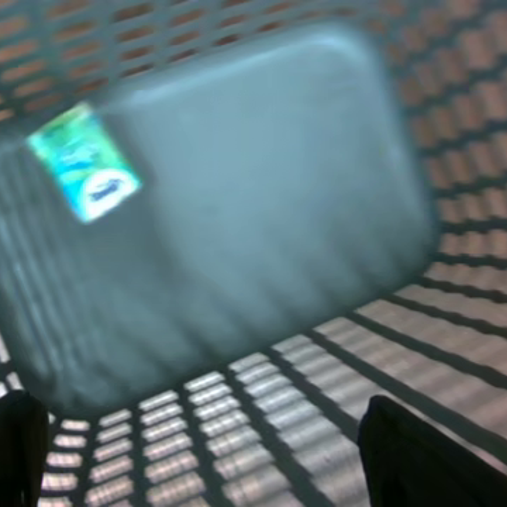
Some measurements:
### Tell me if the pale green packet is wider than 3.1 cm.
yes

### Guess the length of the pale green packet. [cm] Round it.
8 cm

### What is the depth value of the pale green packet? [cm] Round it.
33 cm

